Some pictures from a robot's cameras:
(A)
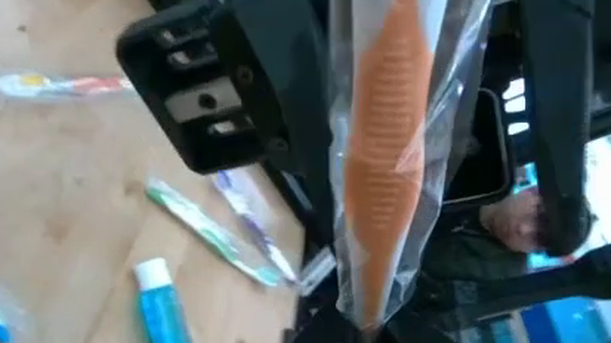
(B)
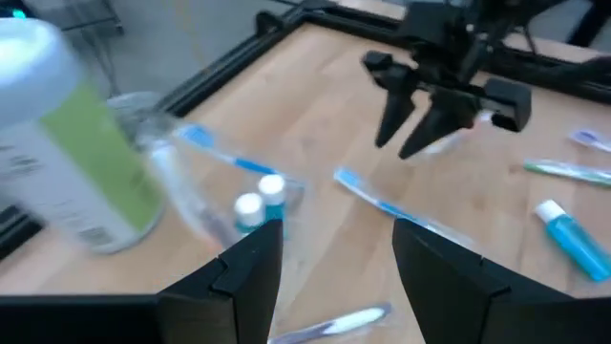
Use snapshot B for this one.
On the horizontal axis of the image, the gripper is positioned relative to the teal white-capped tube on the left.
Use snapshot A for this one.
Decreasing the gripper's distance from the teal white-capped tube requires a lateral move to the left.
